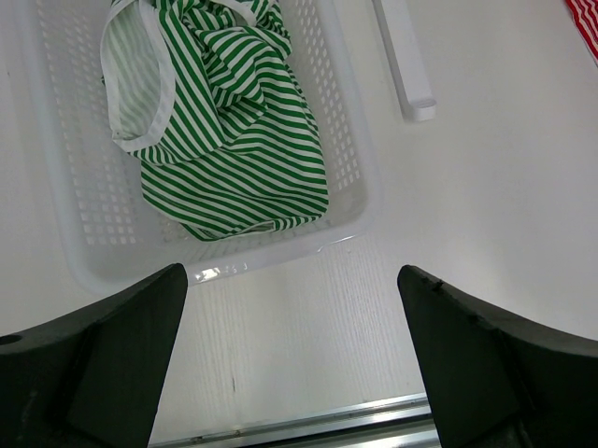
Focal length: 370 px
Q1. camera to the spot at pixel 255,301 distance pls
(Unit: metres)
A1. Its depth is about 0.392 m.

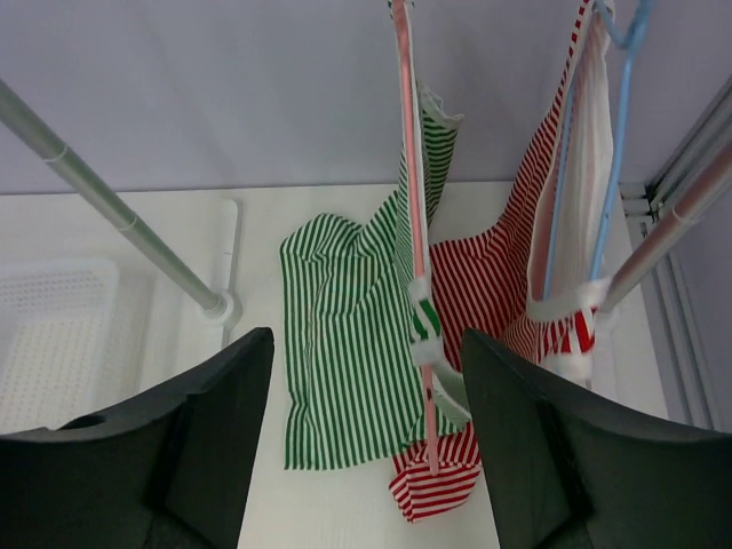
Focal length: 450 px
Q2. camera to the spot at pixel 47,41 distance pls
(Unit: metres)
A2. Its depth is about 0.501 m.

